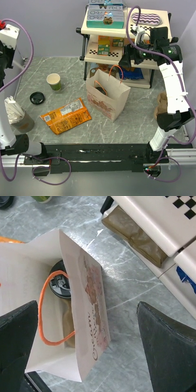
The paper bag at (16,278) sits on which side of the fingers, left or right? -> Aligning the TCP with the paper bag at (16,278) requires a shift to the left.
How far forward must the end effector still travel before its fingertips draw even with the paper bag at (16,278)? -> Along the tool axis, the paper bag at (16,278) sits beyond the tool tip by 13.6 centimetres.
